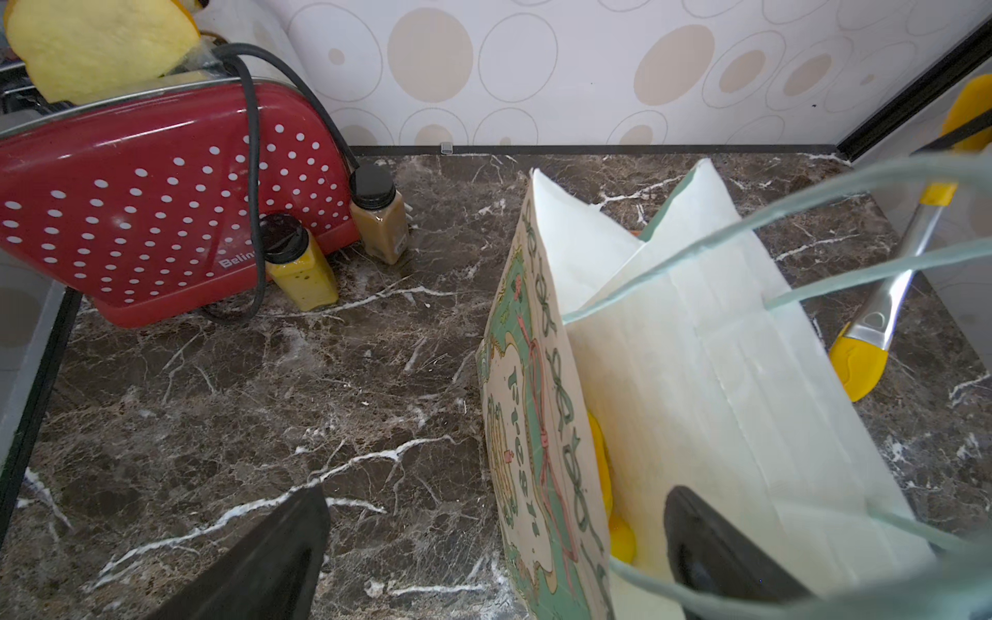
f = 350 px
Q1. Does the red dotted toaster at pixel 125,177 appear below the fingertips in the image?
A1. no

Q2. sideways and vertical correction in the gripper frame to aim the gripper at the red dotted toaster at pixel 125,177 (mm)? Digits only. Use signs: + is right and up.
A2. -256, 56

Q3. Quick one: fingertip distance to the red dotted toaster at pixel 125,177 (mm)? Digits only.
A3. 326

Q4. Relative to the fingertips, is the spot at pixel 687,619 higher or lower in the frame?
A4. lower

